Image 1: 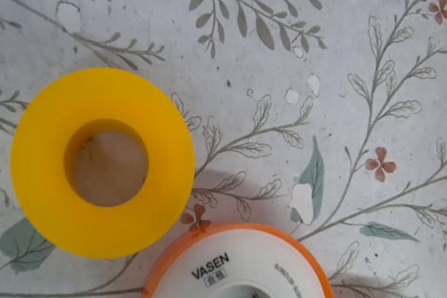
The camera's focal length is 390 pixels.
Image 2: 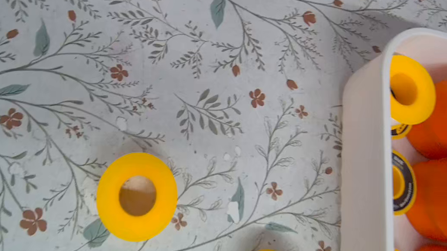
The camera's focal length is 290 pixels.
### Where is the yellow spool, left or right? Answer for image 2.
left

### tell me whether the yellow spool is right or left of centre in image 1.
left

